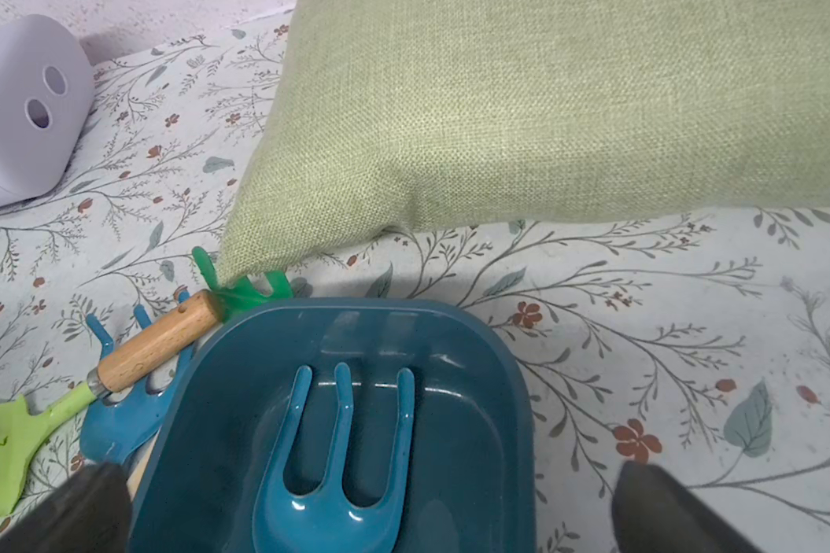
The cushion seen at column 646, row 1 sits 24 cm from the gripper's fingertips.
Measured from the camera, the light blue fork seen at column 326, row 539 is 24 cm away.
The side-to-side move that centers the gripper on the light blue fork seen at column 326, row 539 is 2 cm left.
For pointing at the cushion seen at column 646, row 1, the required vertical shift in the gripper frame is up.
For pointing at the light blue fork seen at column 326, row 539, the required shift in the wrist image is down.
